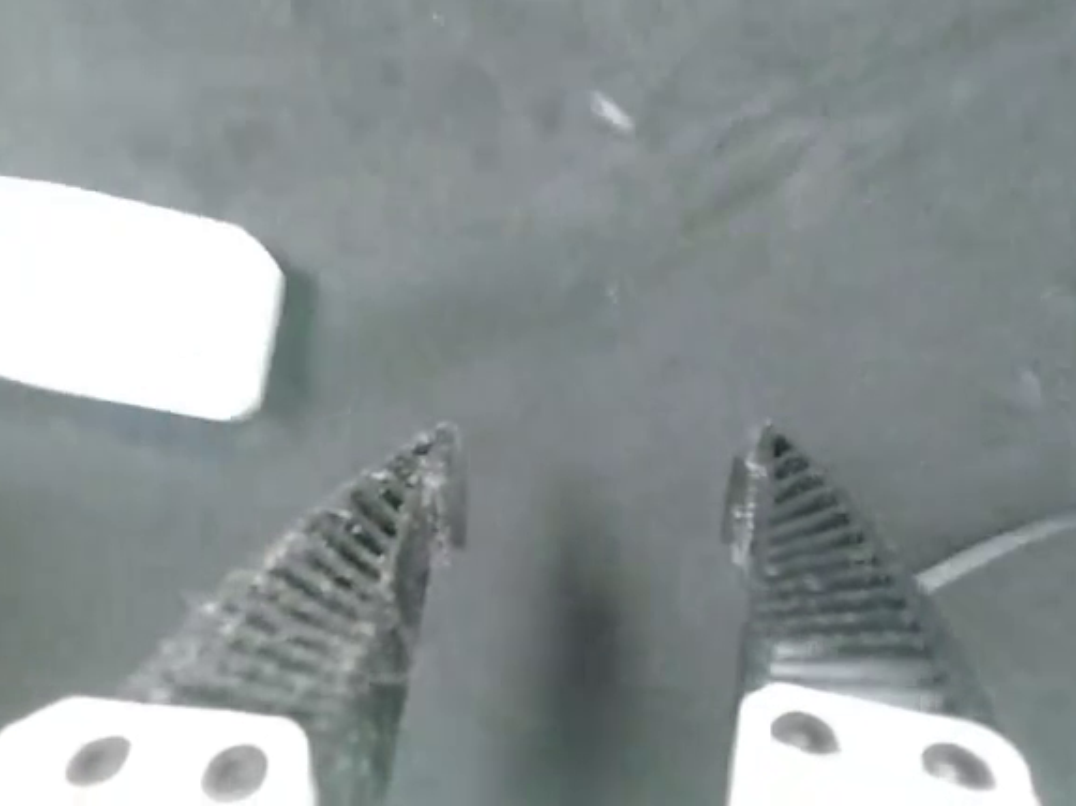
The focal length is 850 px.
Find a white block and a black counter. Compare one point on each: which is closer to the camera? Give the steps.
White block: at (111, 295), depth ~ 14.8 cm
Black counter: at (831, 132), depth ~ 18.1 cm
Compare the depths: 14.8 < 18.1
Closer: white block
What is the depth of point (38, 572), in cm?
16.2
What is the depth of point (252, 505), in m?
0.167
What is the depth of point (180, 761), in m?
0.070
